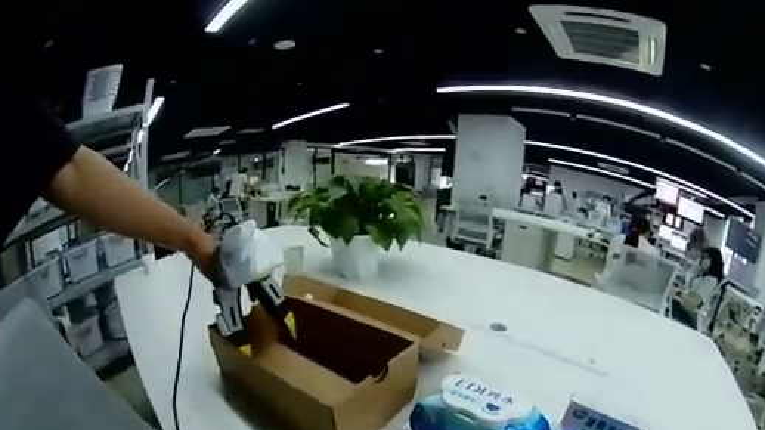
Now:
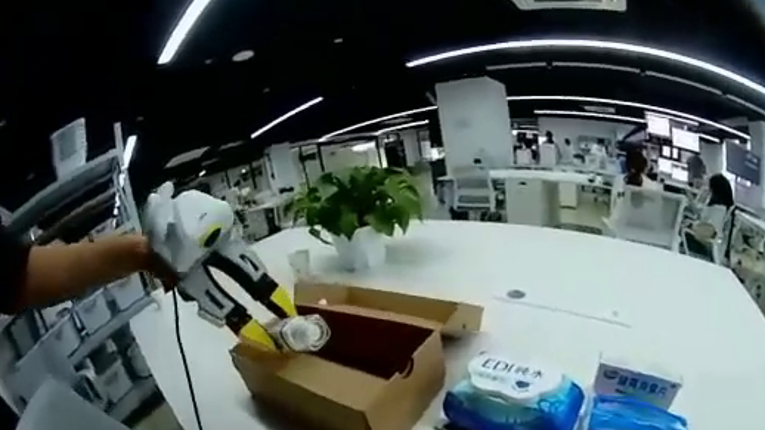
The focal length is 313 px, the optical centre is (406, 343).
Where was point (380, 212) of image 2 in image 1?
[381, 224]
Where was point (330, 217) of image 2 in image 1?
[332, 219]
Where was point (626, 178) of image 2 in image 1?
[625, 238]
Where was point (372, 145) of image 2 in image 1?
[385, 162]
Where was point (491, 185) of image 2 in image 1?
[491, 223]
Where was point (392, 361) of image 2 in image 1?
[367, 364]
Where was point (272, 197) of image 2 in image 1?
[277, 191]
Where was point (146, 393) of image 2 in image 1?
[116, 355]
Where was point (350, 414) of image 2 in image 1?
[318, 409]
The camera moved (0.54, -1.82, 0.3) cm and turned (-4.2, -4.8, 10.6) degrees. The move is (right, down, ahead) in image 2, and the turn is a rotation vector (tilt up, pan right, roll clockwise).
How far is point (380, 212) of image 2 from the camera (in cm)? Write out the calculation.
Same point in image 1: (381, 224)
Lens distortion: too large to triangulate
Depth by eye ≈ 75.1 cm
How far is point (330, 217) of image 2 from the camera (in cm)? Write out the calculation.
Same point in image 1: (332, 219)
Lens distortion: too large to triangulate
Depth by eye ≈ 75.0 cm
